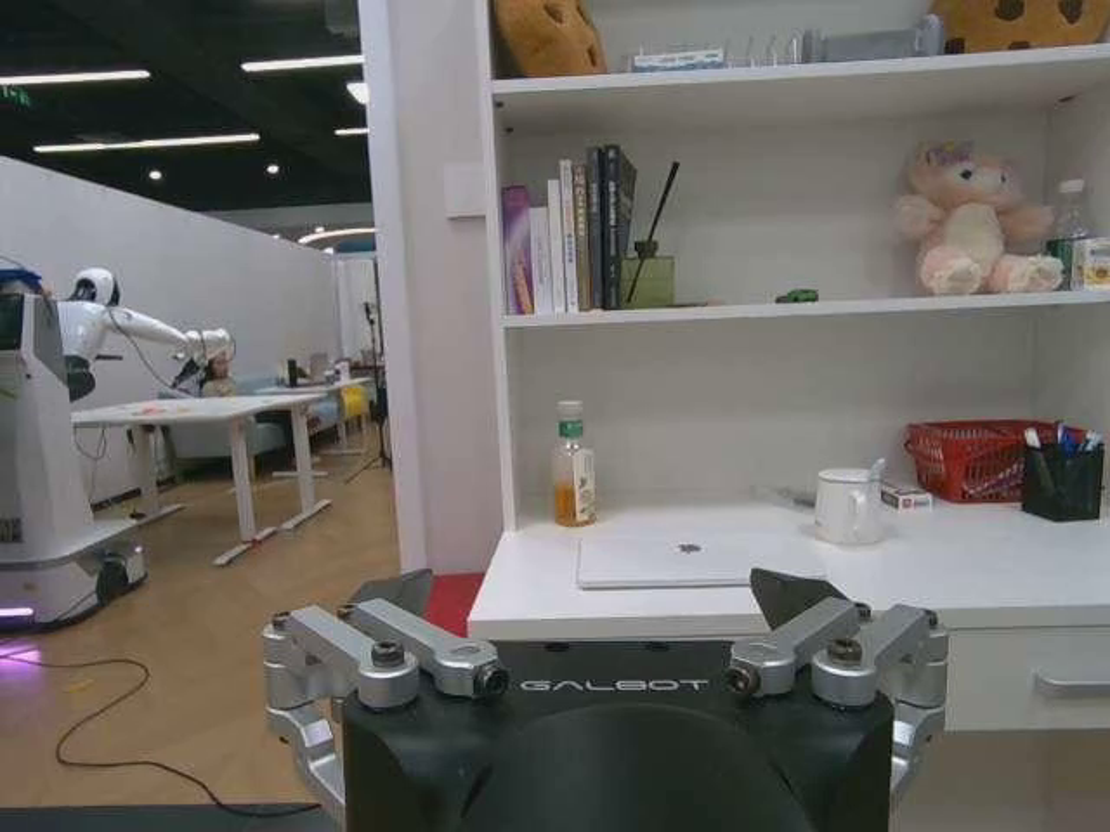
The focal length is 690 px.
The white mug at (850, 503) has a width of 86 millimeters.
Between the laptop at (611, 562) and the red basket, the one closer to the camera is the laptop.
